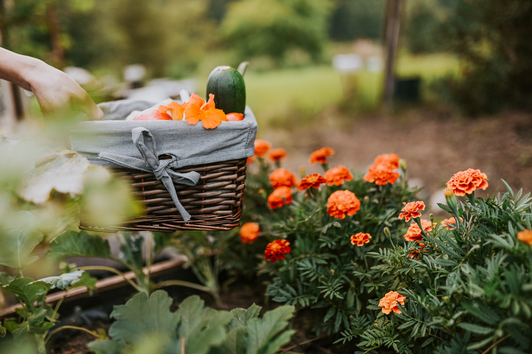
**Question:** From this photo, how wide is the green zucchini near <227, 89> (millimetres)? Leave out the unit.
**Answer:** 80

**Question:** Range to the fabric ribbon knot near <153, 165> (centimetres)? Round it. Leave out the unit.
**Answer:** 82

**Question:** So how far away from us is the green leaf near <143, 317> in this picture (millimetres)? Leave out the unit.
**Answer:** 784

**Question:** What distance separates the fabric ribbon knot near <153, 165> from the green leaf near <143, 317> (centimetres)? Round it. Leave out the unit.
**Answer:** 26

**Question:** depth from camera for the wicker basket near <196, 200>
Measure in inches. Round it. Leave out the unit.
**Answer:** 34

